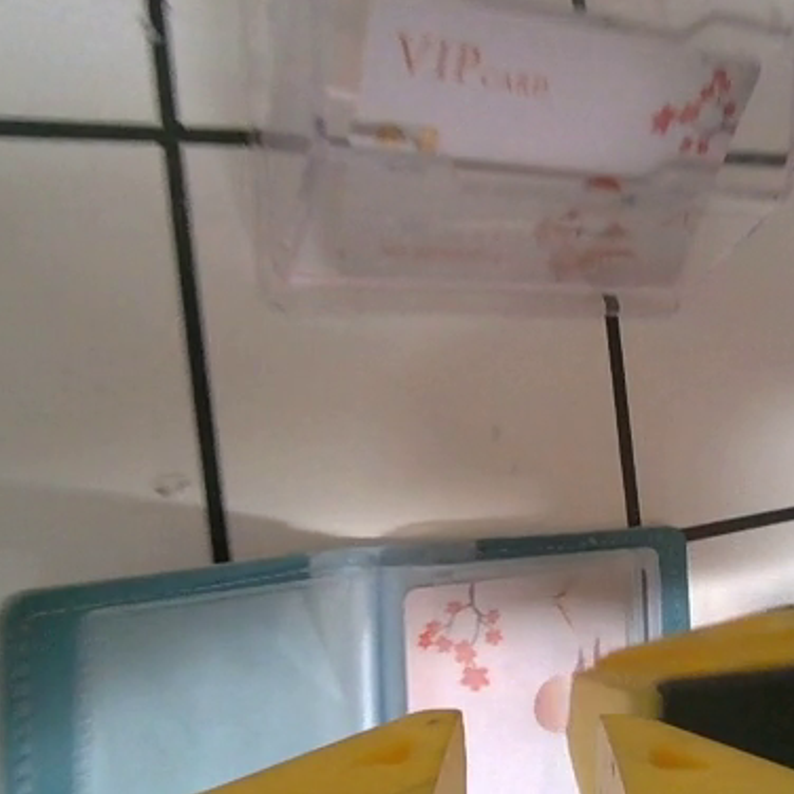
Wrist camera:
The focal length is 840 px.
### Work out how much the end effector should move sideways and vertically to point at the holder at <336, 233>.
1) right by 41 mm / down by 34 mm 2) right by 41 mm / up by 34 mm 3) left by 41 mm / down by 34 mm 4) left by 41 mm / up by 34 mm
4) left by 41 mm / up by 34 mm

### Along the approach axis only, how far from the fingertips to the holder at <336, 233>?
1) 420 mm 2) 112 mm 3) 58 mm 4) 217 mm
2) 112 mm

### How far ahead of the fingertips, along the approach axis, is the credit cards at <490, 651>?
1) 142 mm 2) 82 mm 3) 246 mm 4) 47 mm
2) 82 mm

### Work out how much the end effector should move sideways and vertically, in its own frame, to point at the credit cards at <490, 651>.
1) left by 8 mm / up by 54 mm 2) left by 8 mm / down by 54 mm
2) left by 8 mm / down by 54 mm

